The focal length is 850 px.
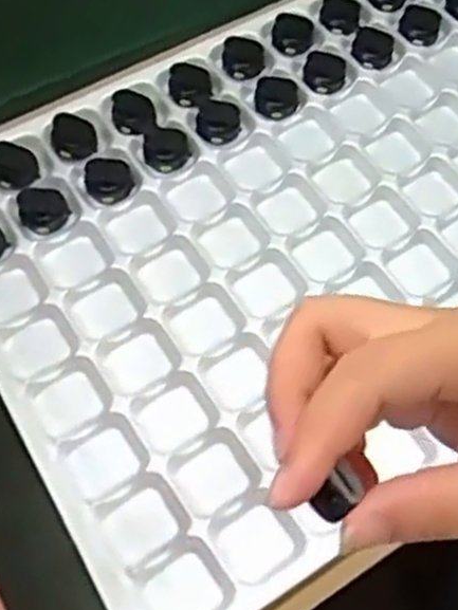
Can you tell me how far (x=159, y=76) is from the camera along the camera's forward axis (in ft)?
1.994

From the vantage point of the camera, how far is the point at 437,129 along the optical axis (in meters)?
0.583

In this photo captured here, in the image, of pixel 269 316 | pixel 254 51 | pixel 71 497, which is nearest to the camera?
pixel 71 497

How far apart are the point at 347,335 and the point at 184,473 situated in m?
0.233

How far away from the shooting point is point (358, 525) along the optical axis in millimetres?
241

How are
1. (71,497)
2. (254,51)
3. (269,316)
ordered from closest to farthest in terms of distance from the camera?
(71,497), (269,316), (254,51)

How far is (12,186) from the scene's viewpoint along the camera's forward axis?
577 mm

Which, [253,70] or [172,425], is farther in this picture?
[253,70]

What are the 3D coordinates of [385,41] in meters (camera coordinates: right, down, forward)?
(0.116, -0.196, 0.613)

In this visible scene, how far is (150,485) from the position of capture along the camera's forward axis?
1.564 ft

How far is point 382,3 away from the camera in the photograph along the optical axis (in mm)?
636

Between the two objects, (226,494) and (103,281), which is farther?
(103,281)

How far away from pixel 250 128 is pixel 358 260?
12.8 cm

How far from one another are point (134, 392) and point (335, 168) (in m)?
0.202

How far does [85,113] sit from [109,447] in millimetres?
239

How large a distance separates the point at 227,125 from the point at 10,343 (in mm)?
204

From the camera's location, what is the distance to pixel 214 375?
504 mm

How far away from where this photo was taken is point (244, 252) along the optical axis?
1.779 ft

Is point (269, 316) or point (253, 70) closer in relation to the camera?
point (269, 316)

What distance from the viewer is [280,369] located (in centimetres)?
26.9

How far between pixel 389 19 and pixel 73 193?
278mm

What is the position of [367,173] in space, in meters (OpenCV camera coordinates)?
(0.094, -0.089, 0.563)

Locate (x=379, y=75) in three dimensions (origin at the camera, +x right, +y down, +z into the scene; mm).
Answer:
(111, -169, 608)
